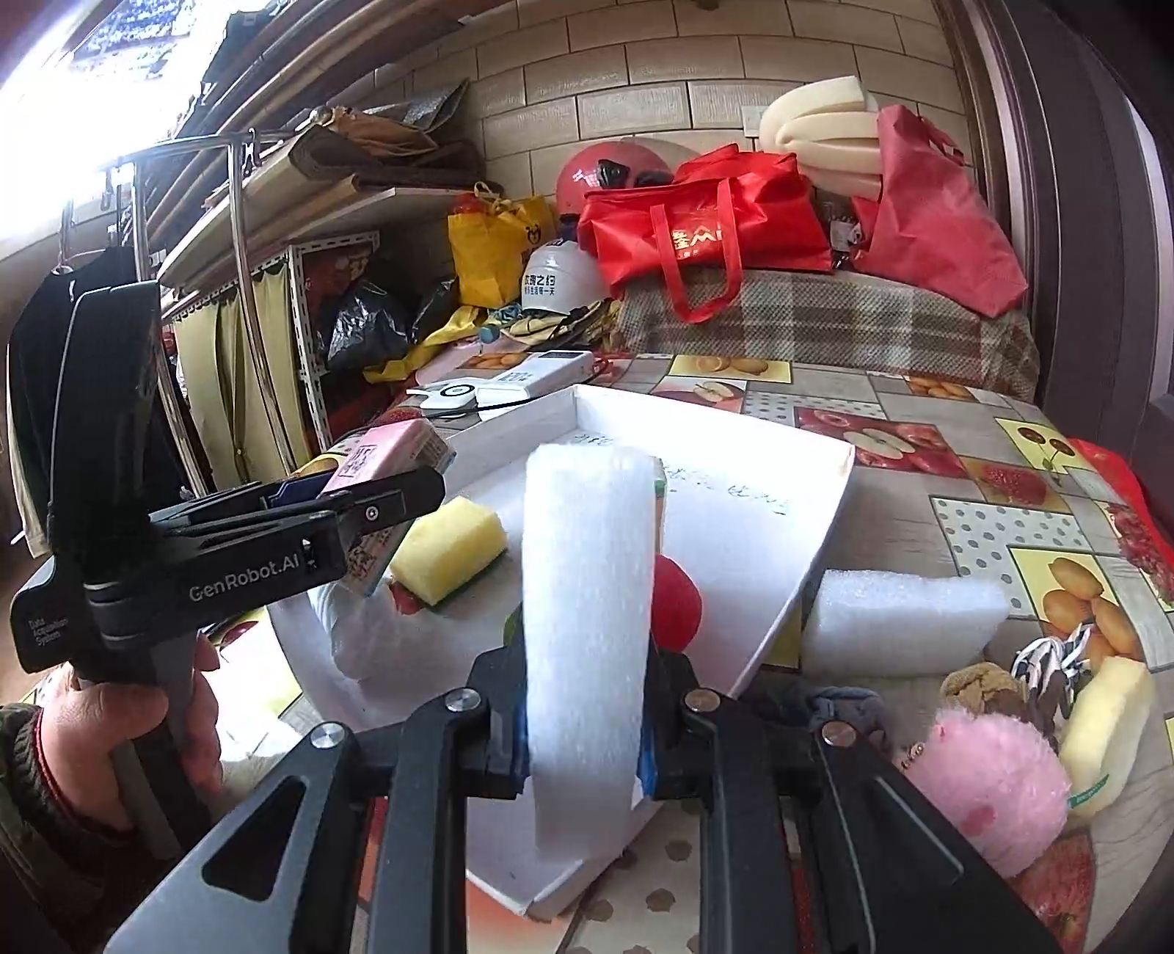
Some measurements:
The white foam block at pixel (x=588, y=511) stays put while the white tray at pixel (x=756, y=492) is moved to it. Is that move closer to the camera or farther from the camera? Format: JSON Answer: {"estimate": "closer"}
Relative to the camera, is the red plush apple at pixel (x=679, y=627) closer or farther than the white foam block at pixel (x=588, y=511)? Format: JSON Answer: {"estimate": "farther"}
Is the white foam block at pixel (x=588, y=511) less than 0.04 meters wide? Format: JSON Answer: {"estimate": true}
hey, quick one: if someone slid the yellow foam sponge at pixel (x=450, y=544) over to the white foam block at pixel (x=588, y=511), would it be getting closer to the camera or farther from it? Format: JSON Answer: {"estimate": "closer"}
Direction check: does moving the yellow foam sponge to the red plush apple mean going left or right in the image? Format: JSON Answer: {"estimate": "right"}
